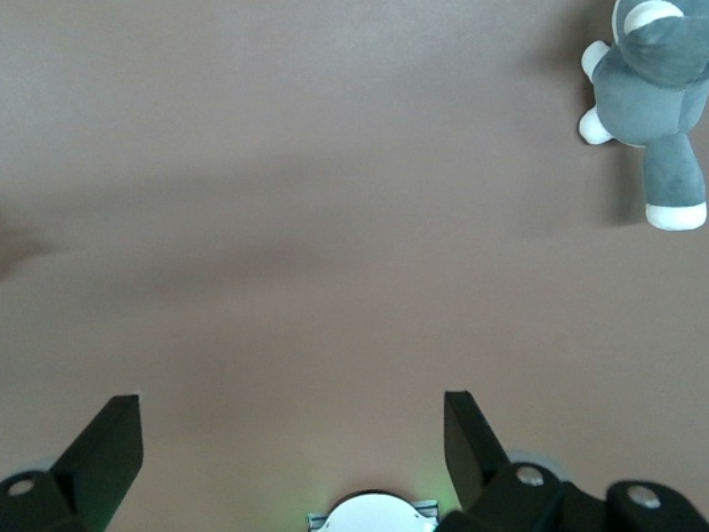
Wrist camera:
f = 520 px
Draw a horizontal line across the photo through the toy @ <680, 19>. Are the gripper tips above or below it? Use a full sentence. In the photo, the gripper tips are below the toy @ <680, 19>.
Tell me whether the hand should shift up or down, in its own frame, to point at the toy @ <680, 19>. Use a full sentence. For pointing at the toy @ <680, 19>, the required vertical shift in the gripper's own frame is up.
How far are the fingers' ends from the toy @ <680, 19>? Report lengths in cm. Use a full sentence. Measured at the fingertips, my distance to the toy @ <680, 19> is 44.4 centimeters.
